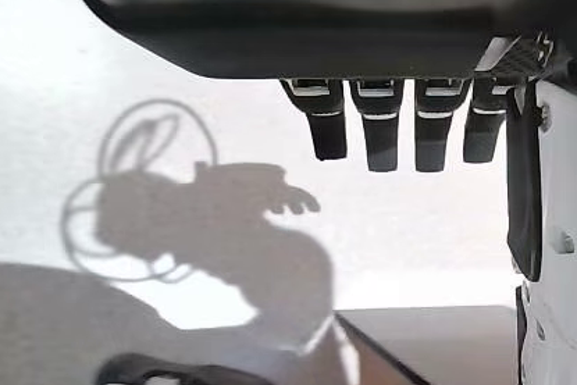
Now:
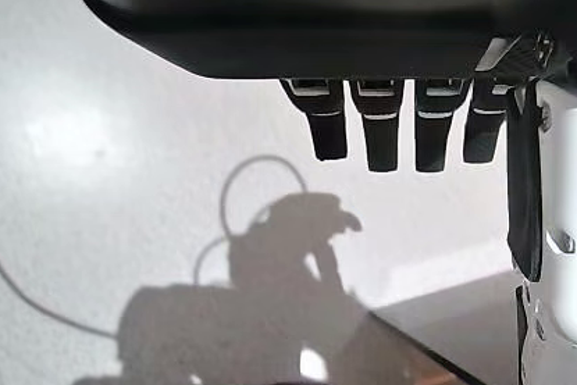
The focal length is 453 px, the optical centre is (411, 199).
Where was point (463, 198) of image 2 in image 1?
[457, 218]
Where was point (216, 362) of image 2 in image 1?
[151, 326]
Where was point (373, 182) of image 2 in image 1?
[372, 177]
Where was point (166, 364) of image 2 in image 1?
[91, 315]
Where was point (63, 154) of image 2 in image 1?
[39, 48]
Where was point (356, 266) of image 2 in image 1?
[332, 259]
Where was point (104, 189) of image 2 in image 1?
[77, 101]
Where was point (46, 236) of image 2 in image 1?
out of view
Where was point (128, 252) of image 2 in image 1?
[84, 177]
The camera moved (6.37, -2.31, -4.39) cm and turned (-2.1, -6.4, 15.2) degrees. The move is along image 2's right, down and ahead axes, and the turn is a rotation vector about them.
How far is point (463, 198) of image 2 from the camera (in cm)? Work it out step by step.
Match in image 1: (457, 218)
Lens distortion: small
With the camera's turn undone = (457, 218) rotated by (2.1, 6.4, -15.2) degrees = (510, 182)
Parallax in x = 510 − 463 = 47 px
Pixels from centre = 510 − 411 = 99 px
Depth = (focal length × move right − pixels from centre × move ahead) / parallax = (453 × 6.37 − 99 × (-4.39)) / 47 = (2885.61 − (-434.61)) / 47 = 3320.22 / 47 = 70.6 cm
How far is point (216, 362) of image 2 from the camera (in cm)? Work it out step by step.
Match in image 1: (151, 326)
Lens distortion: small
With the camera's turn undone = (151, 326) rotated by (2.1, 6.4, -15.2) degrees = (253, 356)
Parallax in x = 253 − 216 = 37 px
Pixels from centre = 253 − 411 = -158 px
Depth = (focal length × move right − pixels from centre × move ahead) / parallax = (453 × 6.37 − (-158) × (-4.39)) / 37 = (2885.61 − 693.62) / 37 = 2191.99 / 37 = 59.2 cm
